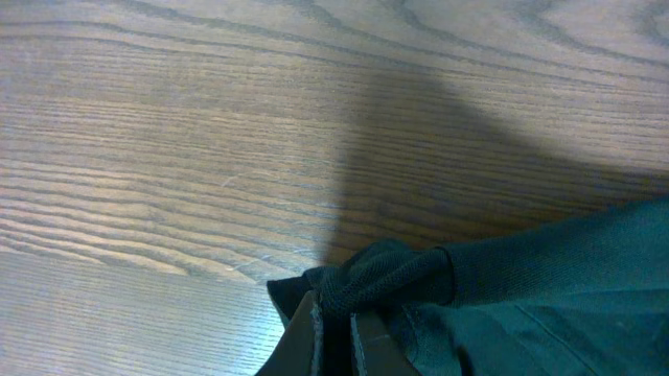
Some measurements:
distance camera to the surface at column 268, row 305 = 278 millimeters
distance camera to the surface at column 39, row 341 = 289 millimeters
distance camera to the surface at column 2, row 93 = 312 millimeters
distance camera to the surface at column 386, row 342 = 64 millimeters
distance camera to the surface at column 131, row 45 = 307 millimeters
distance camera to the surface at column 96, row 69 = 307 millimeters
camera range to the surface at column 194, row 40 = 303 millimeters
